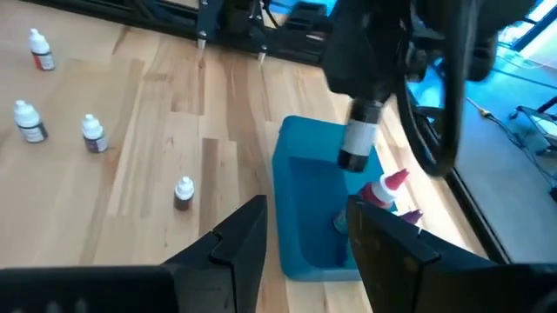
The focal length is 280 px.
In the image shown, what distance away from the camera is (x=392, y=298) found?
0.233 feet

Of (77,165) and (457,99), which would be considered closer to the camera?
(457,99)

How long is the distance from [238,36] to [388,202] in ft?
1.23

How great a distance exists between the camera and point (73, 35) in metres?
0.39

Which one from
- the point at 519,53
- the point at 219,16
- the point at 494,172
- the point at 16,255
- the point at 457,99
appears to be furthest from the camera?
the point at 519,53

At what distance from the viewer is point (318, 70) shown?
1.830 ft

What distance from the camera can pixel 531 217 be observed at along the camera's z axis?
1952 millimetres

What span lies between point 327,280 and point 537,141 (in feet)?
10.74

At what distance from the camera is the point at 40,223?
24.6 cm

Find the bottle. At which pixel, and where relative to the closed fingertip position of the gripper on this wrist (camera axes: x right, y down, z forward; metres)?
(357,138), offset (0.069, -0.039, 0.197)

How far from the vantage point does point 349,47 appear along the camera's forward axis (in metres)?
0.20

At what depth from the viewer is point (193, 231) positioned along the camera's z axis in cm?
28.8

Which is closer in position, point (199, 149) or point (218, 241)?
point (218, 241)

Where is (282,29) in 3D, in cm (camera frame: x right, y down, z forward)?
(-0.2, -12.1, 26.8)

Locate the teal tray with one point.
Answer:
(304, 230)

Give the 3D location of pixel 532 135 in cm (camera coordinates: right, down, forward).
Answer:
(235.1, -20.8, 265.4)

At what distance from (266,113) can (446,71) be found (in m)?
0.32

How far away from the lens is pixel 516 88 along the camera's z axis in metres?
3.29

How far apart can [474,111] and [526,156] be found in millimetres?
571
